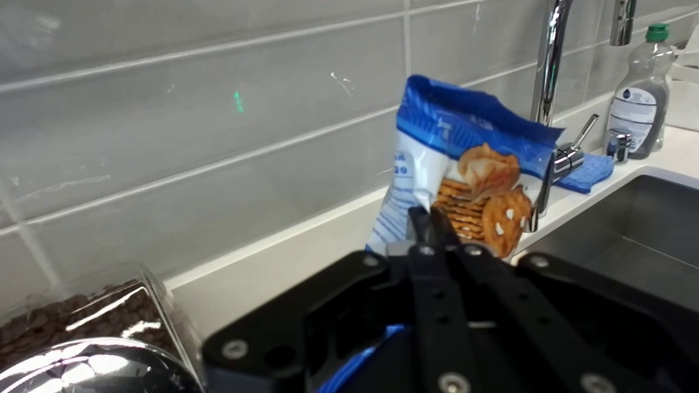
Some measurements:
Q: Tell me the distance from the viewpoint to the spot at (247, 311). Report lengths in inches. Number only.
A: 18.2
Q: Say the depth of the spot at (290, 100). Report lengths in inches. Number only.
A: 16.4
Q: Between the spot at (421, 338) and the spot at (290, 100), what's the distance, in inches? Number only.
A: 14.5
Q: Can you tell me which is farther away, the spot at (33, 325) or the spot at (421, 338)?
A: spot at (33, 325)
